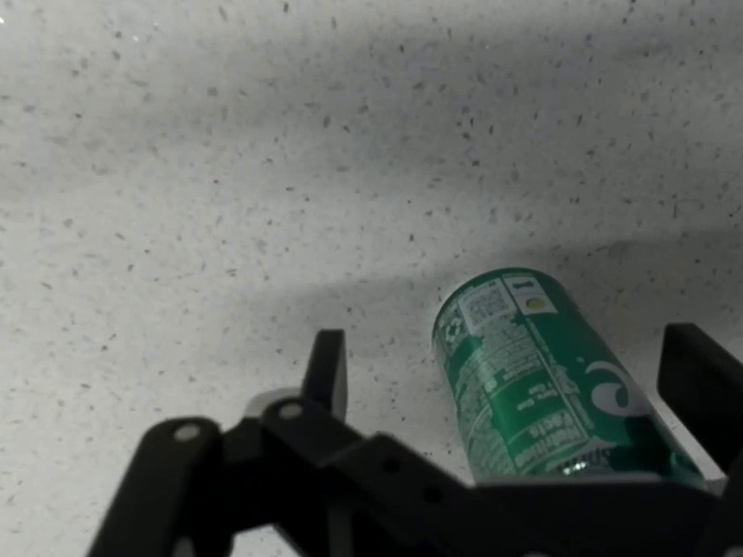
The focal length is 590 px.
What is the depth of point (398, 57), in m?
0.179
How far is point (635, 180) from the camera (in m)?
0.211
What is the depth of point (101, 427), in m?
0.235
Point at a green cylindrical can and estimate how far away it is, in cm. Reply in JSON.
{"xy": [557, 416], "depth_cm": 15.5}
